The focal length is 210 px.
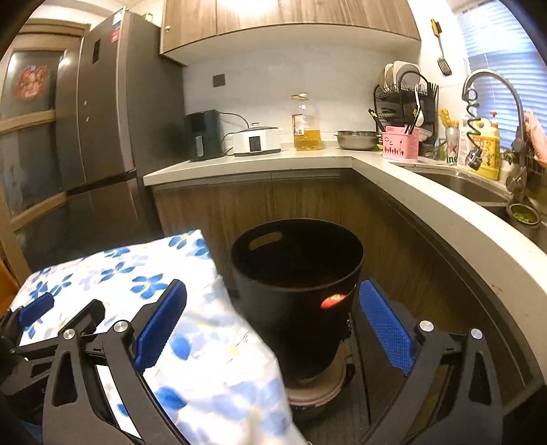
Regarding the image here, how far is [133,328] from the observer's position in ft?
0.21

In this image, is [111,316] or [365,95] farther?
[365,95]

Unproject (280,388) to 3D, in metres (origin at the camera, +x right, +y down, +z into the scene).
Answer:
(0.009, 0.195, 0.196)

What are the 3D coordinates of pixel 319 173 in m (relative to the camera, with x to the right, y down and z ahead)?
(0.194, -0.208, 0.837)

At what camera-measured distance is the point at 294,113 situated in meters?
1.06

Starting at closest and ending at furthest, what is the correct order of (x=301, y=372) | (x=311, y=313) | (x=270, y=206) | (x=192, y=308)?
1. (x=311, y=313)
2. (x=192, y=308)
3. (x=301, y=372)
4. (x=270, y=206)

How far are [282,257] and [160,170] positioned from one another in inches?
36.70

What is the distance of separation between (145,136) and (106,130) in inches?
8.96

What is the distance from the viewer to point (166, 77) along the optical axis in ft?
3.13

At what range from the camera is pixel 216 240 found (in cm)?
101.3

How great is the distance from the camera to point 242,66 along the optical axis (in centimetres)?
112.2

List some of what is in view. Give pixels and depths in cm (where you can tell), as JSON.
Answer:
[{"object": "yellow detergent bottle", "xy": [487, 151]}, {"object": "green can", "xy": [452, 149]}, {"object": "black bin", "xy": [297, 288]}, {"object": "black dish rack", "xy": [405, 99], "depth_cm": 88.3}, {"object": "tabletop", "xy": [376, 164]}, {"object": "sink", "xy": [468, 185]}]

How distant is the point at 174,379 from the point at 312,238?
367mm

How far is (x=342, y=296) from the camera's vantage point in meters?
0.27

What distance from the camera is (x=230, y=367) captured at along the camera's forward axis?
22.4cm

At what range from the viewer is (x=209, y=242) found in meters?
1.02

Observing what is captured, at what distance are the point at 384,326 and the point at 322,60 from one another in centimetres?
150.8

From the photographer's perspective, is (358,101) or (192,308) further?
(358,101)
